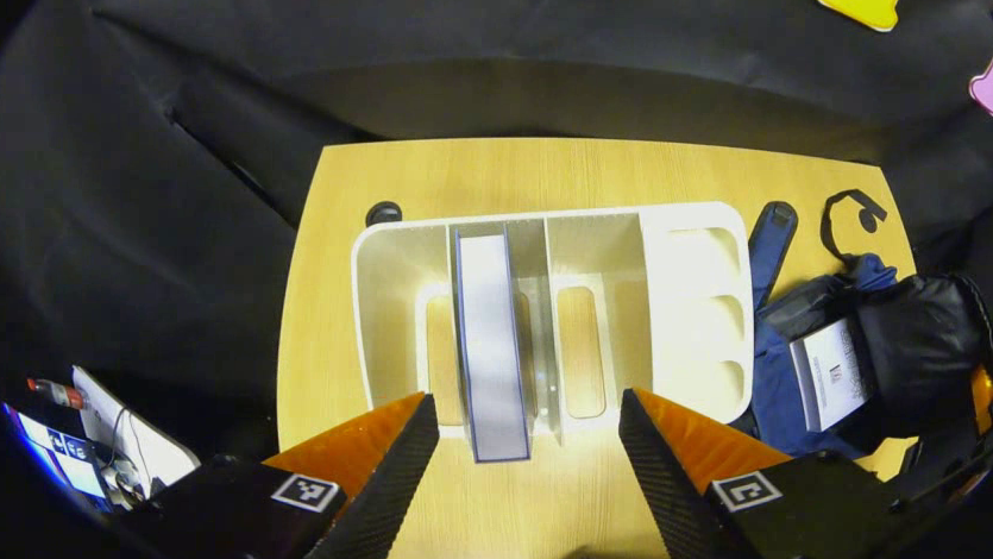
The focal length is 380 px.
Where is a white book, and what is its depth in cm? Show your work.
Location: (483, 264)
Opposite edges: (458, 349), (517, 343)
Apparent size = sqrt((517 - 458)**2 + (349 - 343)**2) = 59 px
Physical size ~ 3.5 cm
Distance from the camera = focal length * physical size / apparent size = 380 * 3.5 / 59 = 22.5 cm
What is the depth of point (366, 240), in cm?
28.8
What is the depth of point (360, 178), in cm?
51.3
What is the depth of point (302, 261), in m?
0.46
